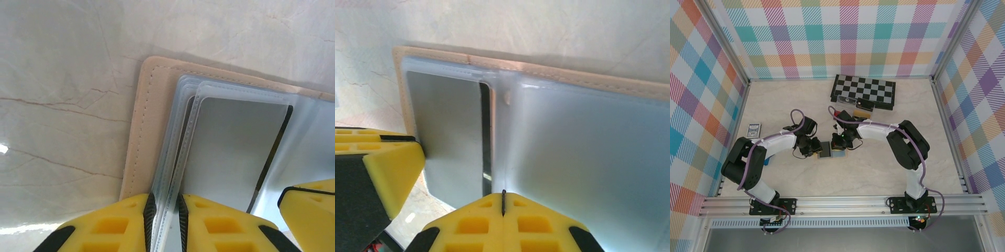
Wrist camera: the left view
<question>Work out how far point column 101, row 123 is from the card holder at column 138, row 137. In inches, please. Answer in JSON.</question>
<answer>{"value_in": 0.6}</answer>
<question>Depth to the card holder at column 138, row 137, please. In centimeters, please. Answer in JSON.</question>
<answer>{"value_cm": 8.6}</answer>
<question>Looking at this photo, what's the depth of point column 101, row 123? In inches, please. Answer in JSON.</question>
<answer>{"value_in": 3.1}</answer>
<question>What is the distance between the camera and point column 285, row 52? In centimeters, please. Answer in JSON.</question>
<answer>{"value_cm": 9.7}</answer>
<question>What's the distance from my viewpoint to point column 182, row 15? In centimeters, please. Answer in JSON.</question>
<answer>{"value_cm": 7.3}</answer>
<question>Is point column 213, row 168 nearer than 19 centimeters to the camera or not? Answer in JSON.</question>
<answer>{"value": true}</answer>
